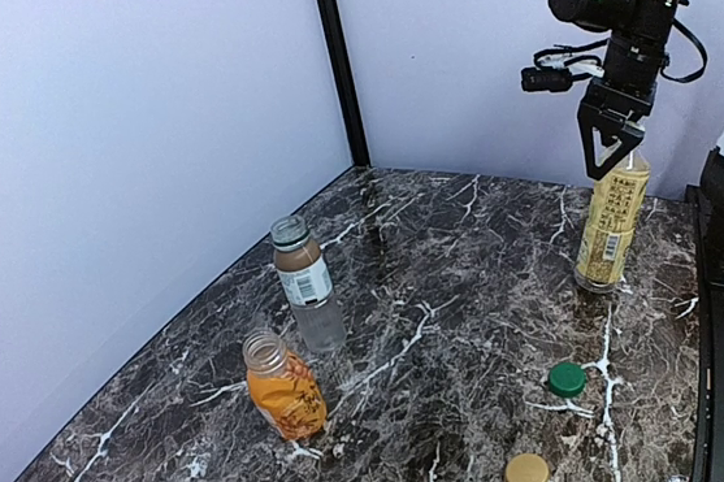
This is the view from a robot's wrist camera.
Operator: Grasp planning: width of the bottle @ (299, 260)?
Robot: Approx. 4.9 cm
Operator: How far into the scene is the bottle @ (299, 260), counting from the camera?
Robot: Approx. 45.0 cm
